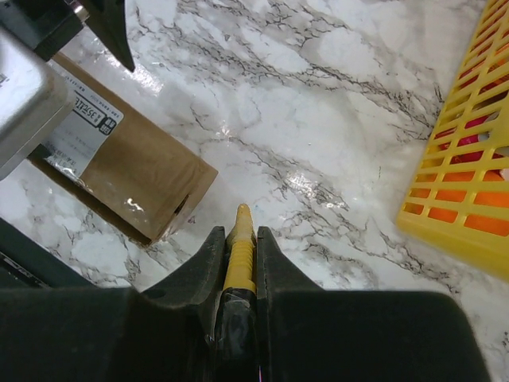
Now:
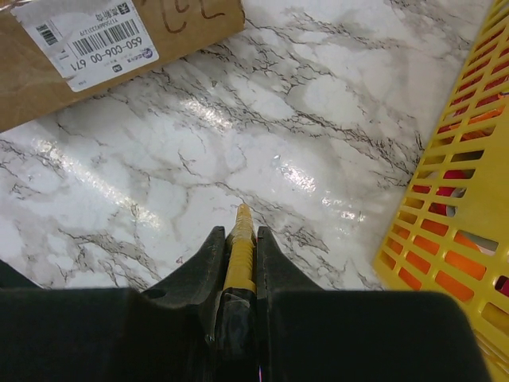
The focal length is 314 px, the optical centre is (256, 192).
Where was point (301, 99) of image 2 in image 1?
[315, 52]
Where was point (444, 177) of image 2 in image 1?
[472, 112]
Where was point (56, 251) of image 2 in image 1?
[63, 211]
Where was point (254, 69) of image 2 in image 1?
[268, 23]
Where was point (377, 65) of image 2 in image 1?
[392, 17]
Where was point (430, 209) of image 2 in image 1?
[459, 146]
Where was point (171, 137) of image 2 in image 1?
[183, 92]
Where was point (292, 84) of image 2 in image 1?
[306, 37]
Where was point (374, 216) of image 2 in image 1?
[395, 172]
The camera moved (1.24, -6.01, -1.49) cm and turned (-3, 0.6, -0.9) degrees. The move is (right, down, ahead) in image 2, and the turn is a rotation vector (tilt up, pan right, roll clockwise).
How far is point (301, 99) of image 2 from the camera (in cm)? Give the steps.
Match in image 1: (315, 52)
Lens distortion: small
Without the rotation = (315, 52) rotated by (3, -0.6, 0.9) degrees = (315, 33)
Disparity in y = 33 - 99 = -66 px
Pixels from centre = 33 - 192 = -159 px
Depth = (focal length * move down - pixels from centre * move ahead) / disparity = (314 * (-6.01) - (-159) * (-1.49)) / (-66) = (-1887.14 - 236.91) / (-66) = -2124.05 / (-66) = 32.2 cm
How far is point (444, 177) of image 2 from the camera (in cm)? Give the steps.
Match in image 1: (472, 112)
Lens distortion: small
Without the rotation = (472, 112) rotated by (3, -0.6, 0.9) degrees = (472, 98)
Disparity in y = 98 - 177 = -79 px
Pixels from centre = 98 - 192 = -94 px
Depth = (focal length * move down - pixels from centre * move ahead) / disparity = (314 * (-6.01) - (-94) * (-1.49)) / (-79) = (-1887.14 - 140.06) / (-79) = -2027.2 / (-79) = 25.7 cm
